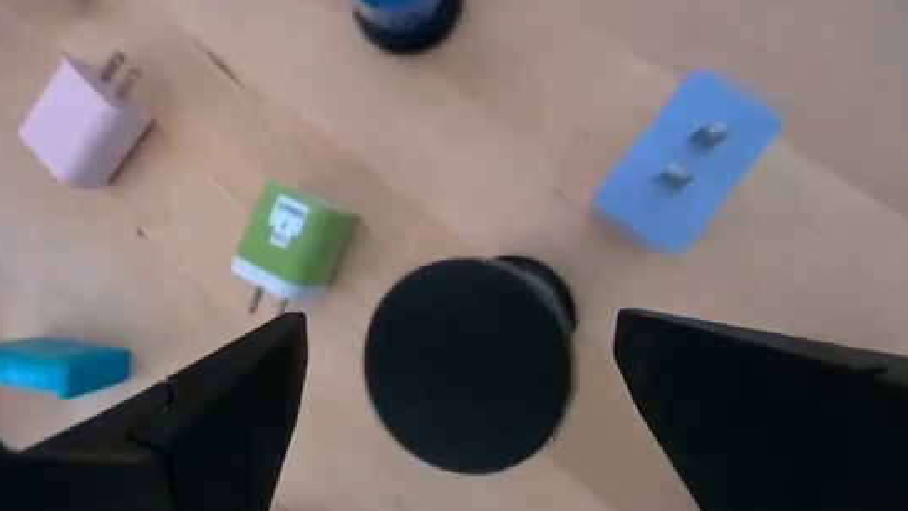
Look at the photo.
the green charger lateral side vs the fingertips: Left.
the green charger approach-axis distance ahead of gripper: 3.7in.
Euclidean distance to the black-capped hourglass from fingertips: 0.3in.
